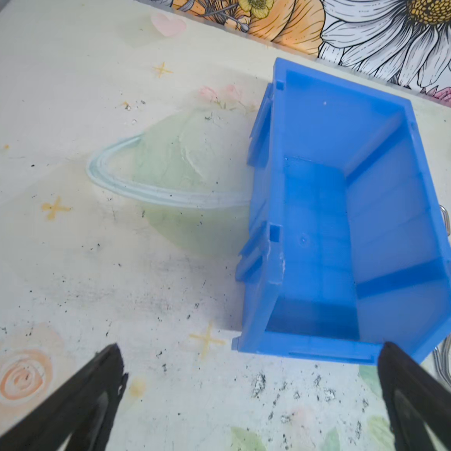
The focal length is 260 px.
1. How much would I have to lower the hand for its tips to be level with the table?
The tips are 162 millimetres up.
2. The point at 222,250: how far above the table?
Its height is 0 millimetres.
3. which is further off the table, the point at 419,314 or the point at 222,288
The point at 419,314 is higher.
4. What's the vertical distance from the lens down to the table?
The camera is at 266 millimetres.
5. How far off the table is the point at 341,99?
Its height is 96 millimetres.
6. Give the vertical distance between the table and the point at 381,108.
It's 101 millimetres up.
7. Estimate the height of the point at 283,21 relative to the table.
Its height is 26 millimetres.
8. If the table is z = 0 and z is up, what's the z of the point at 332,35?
It's 31 millimetres up.
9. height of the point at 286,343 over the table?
Its height is 55 millimetres.
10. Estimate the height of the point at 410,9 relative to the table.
It's 101 millimetres up.
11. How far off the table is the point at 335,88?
Its height is 106 millimetres.
